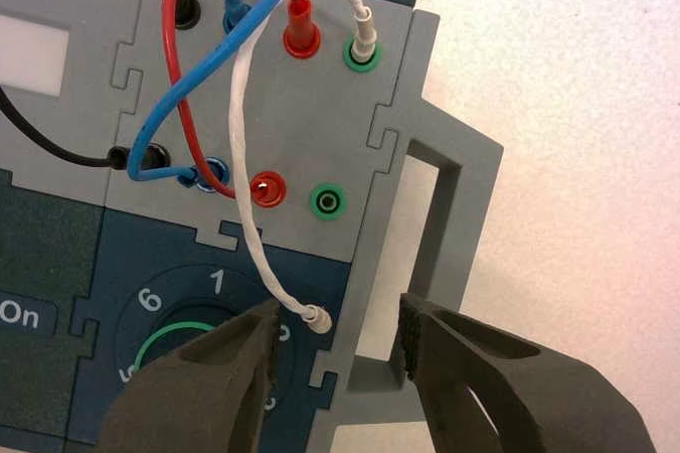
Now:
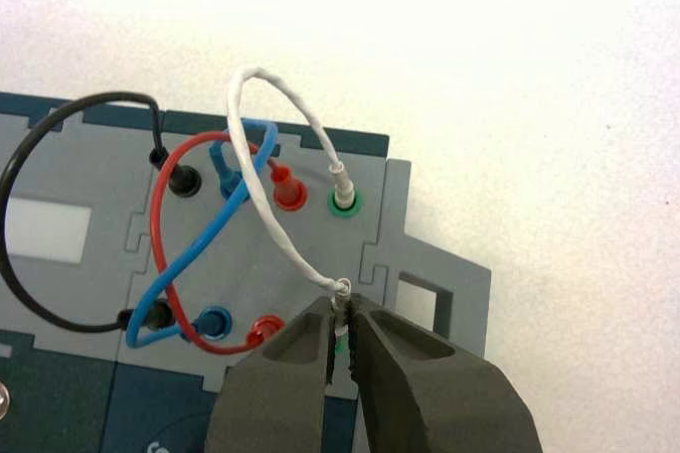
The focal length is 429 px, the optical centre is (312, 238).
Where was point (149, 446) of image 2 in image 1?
[140, 292]
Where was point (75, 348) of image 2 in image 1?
[59, 189]
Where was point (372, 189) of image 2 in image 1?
[394, 43]
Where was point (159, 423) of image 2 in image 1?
[150, 271]
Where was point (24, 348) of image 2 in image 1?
[1, 185]
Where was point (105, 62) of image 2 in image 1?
out of view
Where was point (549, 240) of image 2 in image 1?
[554, 131]
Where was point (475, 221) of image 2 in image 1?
[483, 103]
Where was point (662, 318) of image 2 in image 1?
[641, 219]
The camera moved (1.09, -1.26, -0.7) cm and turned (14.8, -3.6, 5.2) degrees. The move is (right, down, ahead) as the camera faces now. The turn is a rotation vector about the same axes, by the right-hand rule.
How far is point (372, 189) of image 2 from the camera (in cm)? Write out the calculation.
In image 1: (394, 43)
Lens distortion: small
With the camera's turn undone = (394, 43) rotated by (-14.8, 3.6, -5.2) degrees = (403, 156)
Parallax in y = 156 - 189 = -33 px
Pixels from centre = 156 - 238 = -82 px
Depth = (focal length × move down - pixels from centre × move ahead) / parallax = (429 × (-1.26) - (-82) × (-0.7)) / (-33) = (-540.54 - 57.4) / (-33) = -597.94 / (-33) = 18.1 cm
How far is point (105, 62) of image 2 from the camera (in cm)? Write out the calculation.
In image 1: out of view, so can't triangulate
Depth by eye ≈ 28.8 cm
